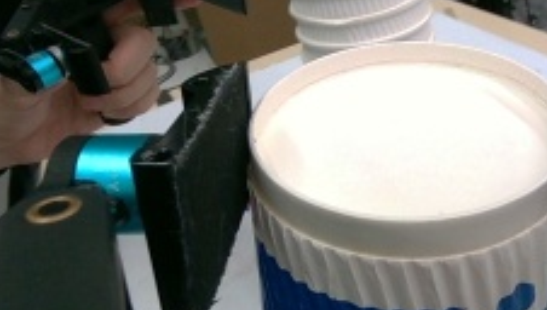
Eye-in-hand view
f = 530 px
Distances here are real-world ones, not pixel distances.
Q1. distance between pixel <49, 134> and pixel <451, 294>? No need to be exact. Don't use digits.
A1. Thirty-three centimetres.

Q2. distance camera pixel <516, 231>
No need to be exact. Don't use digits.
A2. Seven centimetres.

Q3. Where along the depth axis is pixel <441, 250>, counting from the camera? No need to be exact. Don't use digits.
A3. Seven centimetres.

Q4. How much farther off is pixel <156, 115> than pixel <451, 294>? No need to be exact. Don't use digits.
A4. Fifty-six centimetres.

